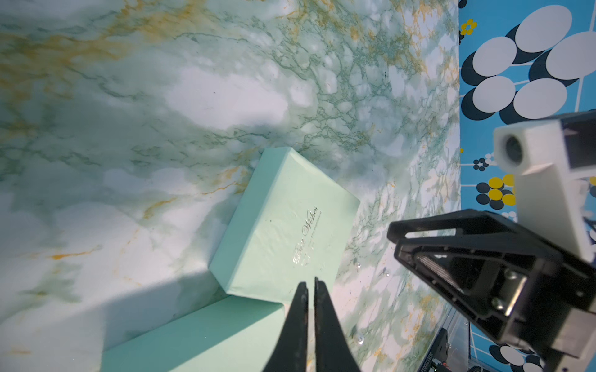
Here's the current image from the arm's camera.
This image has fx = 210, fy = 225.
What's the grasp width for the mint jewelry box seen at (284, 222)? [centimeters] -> 9.6 centimeters
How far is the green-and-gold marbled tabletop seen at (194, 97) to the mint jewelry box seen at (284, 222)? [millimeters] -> 96 millimeters
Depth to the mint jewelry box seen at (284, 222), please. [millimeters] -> 142 millimeters
